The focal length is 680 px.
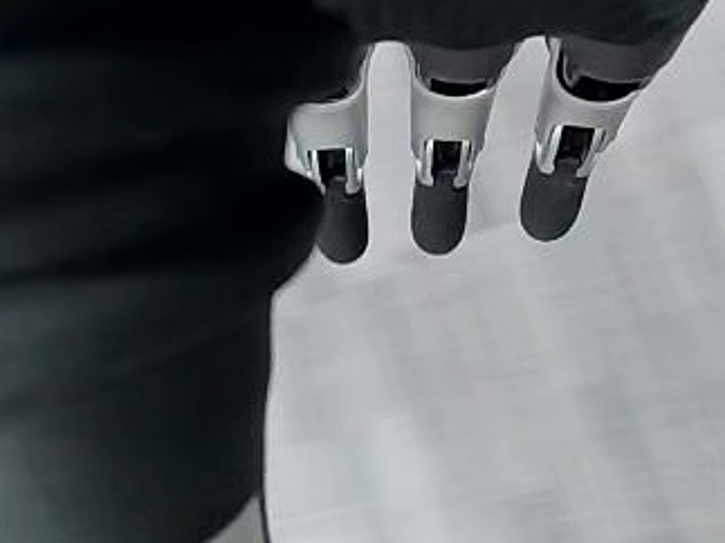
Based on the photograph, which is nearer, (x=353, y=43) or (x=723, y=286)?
(x=353, y=43)

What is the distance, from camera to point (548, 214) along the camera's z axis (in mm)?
179

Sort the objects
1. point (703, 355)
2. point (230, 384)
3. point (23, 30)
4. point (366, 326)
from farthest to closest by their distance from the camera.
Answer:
1. point (366, 326)
2. point (703, 355)
3. point (230, 384)
4. point (23, 30)

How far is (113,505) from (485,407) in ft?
1.886

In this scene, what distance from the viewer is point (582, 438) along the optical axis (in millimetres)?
568

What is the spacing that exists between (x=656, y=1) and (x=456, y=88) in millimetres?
55

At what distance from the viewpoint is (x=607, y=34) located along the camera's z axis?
0.099m

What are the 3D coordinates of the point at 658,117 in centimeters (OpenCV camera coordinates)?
(25.6, -13.2, 57.9)

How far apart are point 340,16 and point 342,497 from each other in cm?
66.0

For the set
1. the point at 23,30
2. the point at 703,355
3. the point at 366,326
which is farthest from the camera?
the point at 366,326

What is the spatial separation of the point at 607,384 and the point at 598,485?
0.281ft

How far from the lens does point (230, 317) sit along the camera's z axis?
0.066m

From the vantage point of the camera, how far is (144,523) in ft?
0.219

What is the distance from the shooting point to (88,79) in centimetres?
5.1

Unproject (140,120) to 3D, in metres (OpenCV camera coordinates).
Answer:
(-0.017, -0.012, 0.054)

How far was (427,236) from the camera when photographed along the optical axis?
0.202 meters

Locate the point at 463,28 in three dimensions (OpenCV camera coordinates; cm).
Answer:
(1.3, -3.2, 8.9)

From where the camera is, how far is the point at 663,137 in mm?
574

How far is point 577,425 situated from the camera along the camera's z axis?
57.2cm

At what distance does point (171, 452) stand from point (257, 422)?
1.0 centimetres

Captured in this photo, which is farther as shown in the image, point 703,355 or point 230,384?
point 703,355

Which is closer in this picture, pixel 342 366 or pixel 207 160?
pixel 207 160

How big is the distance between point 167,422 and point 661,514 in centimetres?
56.5
